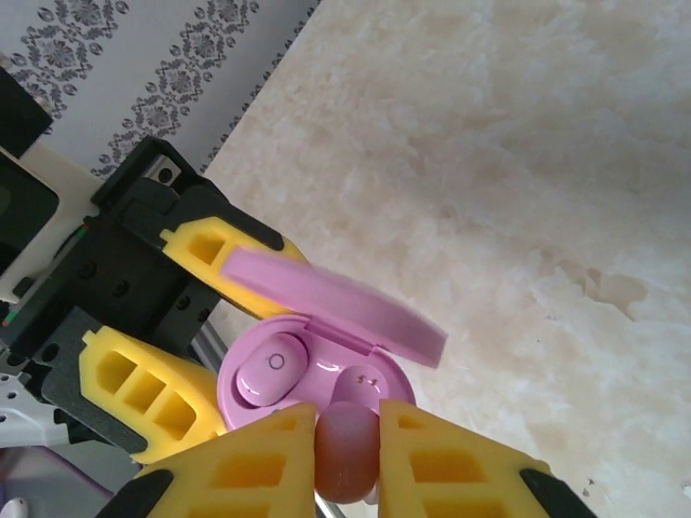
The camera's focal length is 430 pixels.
depth check: the surface at (600, 222) beyond the surface at (516, 120)? Answer yes or no. Answer: No.
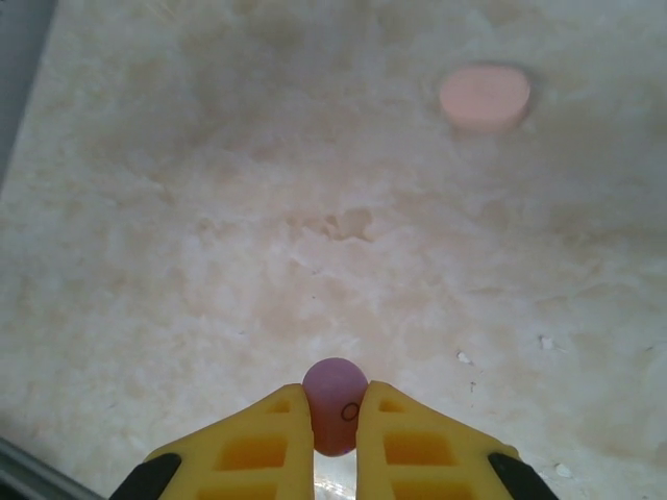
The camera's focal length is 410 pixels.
depth check: the surface at (602, 369) beyond the surface at (427, 416)? Answer yes or no. Answer: Yes.
